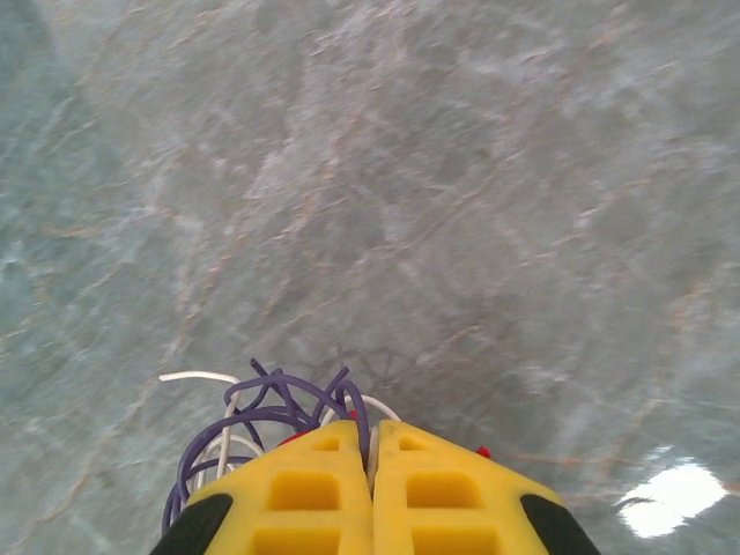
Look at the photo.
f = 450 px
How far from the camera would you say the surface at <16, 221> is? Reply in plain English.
Close to 19.5 centimetres.
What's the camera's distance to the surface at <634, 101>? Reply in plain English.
It's roughly 14.6 centimetres from the lens.
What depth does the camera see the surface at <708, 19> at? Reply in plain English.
14.4 centimetres from the camera.
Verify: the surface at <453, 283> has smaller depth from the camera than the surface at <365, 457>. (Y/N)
N
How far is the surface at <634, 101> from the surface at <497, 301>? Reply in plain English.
Roughly 7.9 centimetres in a straight line.
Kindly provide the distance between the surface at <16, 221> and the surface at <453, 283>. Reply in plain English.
I'd say 18.9 centimetres.
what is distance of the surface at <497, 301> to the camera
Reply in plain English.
14.8 centimetres.
